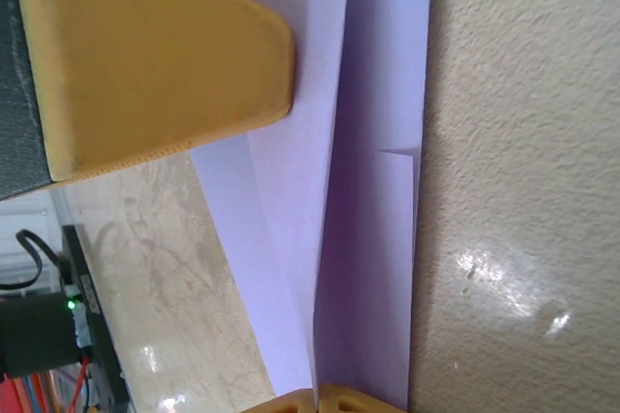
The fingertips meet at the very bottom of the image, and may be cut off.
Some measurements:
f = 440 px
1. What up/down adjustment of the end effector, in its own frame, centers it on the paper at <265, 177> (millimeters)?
39 up
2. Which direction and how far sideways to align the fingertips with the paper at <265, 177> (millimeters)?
14 to the left
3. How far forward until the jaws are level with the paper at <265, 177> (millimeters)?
35
